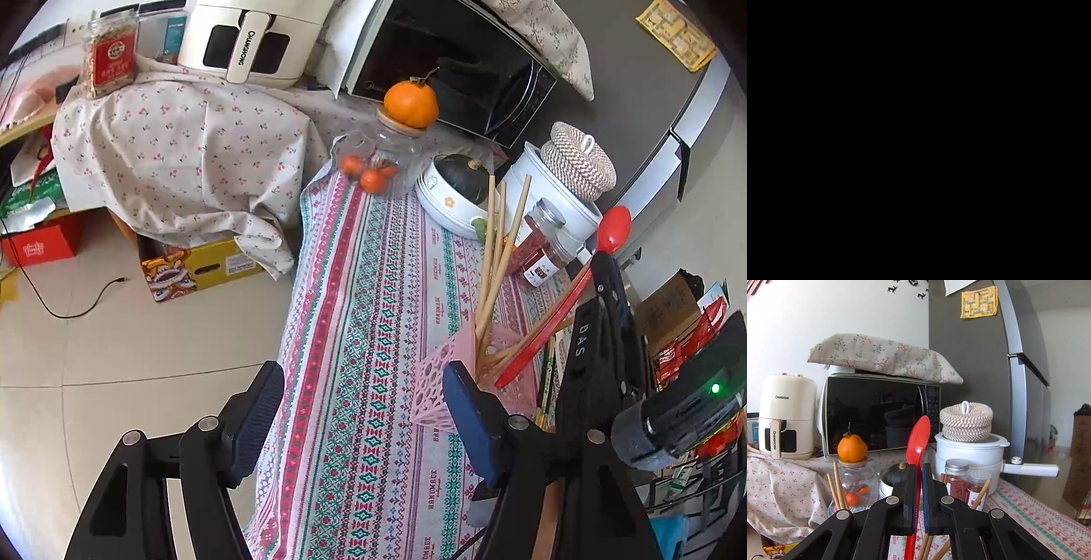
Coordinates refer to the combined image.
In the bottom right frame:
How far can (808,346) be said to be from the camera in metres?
0.60

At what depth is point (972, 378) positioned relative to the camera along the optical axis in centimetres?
73.0

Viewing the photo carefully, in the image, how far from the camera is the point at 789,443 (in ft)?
1.27

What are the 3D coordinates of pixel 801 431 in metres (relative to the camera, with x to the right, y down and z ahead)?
(-0.399, 0.021, 0.430)

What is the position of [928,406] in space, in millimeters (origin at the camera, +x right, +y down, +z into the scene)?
(37, -73, 635)

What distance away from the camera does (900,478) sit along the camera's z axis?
0.39 meters

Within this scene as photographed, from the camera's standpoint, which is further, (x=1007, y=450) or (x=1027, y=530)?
(x=1007, y=450)

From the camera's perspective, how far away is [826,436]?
1.386 ft

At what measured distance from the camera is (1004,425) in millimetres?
607

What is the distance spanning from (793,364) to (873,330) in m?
0.51

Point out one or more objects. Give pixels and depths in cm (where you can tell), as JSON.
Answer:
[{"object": "red spoon", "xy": [918, 439]}, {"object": "air fryer", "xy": [785, 418], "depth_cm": 37.6}, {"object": "microwave", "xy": [880, 414], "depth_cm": 53.0}, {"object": "white pot", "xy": [971, 452], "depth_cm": 39.9}]

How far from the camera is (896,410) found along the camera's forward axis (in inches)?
22.29

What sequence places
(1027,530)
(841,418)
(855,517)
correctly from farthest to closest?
(841,418) > (1027,530) > (855,517)

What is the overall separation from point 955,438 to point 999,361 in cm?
44.3

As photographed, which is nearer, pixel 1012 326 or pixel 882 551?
pixel 882 551

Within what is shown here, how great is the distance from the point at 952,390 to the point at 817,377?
0.71m

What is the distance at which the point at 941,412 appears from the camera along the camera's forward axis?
462 millimetres

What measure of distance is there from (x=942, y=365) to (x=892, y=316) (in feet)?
1.89
